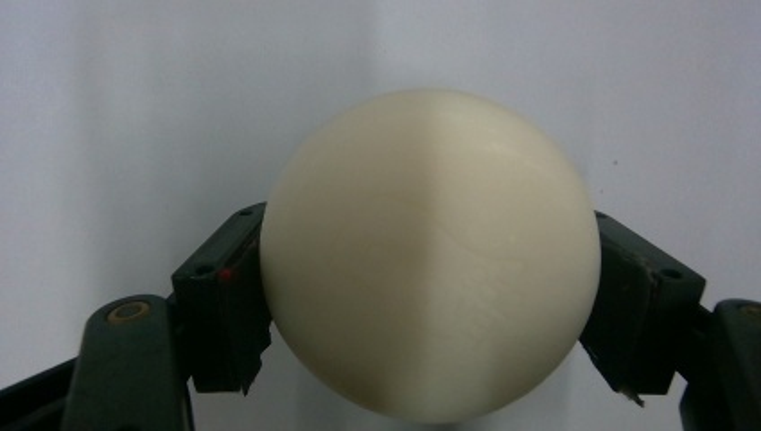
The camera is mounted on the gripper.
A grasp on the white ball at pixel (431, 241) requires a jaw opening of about 6.0 centimeters.
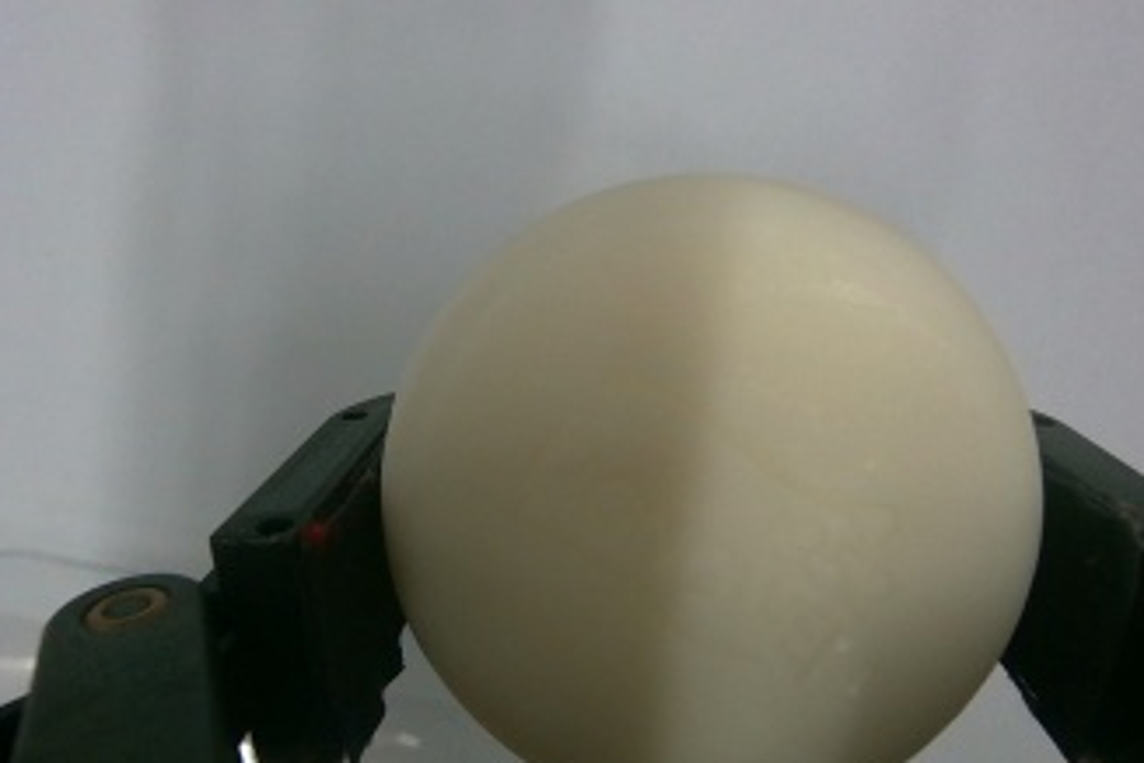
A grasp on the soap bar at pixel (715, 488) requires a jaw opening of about 6.0 centimeters.
